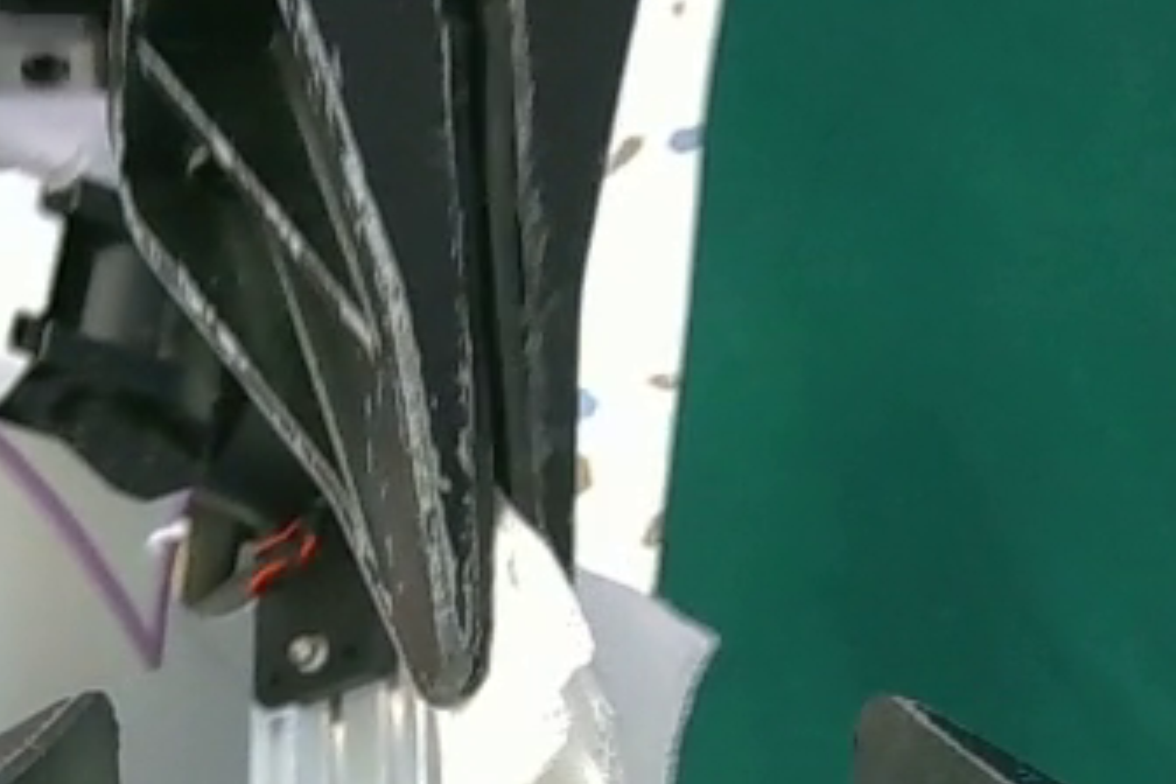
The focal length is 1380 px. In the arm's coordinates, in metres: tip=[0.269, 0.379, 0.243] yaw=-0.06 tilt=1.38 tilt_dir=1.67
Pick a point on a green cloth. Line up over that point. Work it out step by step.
Green cloth: at (1135, 418)
Where the gripper would land: (484, 729)
Offset right in the picture ≈ 0.027 m
Offset up in the picture ≈ 0.132 m
Picture right, in the arm's axes = (cos(yaw), sin(yaw)) = (cos(-0.06), sin(-0.06)) = (0.998, -0.060)
Picture up, in the arm's axes = (-sin(yaw), cos(yaw)) = (0.060, 0.998)
Move = offset right × picture right + offset up × picture up = 0.027 × (0.998, -0.060) + 0.132 × (0.060, 0.998) = (0.035, 0.130) m
New position = tip + move = (0.269, 0.379) + (0.035, 0.130) = (0.304, 0.509) m
Distance to move = √(0.035² + 0.130²) = 0.135 m
Lined up to begin with (within 0.02 m)? 0.135 ≥ 0.02, so no
